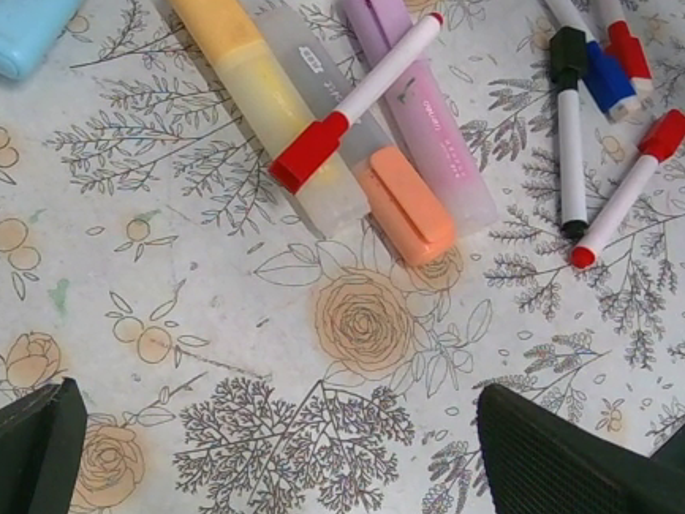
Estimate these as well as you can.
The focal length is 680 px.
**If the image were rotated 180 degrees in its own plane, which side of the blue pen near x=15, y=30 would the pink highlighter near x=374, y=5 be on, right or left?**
Left.

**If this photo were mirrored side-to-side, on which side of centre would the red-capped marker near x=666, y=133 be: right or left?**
Left.

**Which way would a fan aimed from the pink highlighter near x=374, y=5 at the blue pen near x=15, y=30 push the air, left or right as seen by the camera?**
Left.

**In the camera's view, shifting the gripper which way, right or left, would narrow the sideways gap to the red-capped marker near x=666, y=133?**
Right.

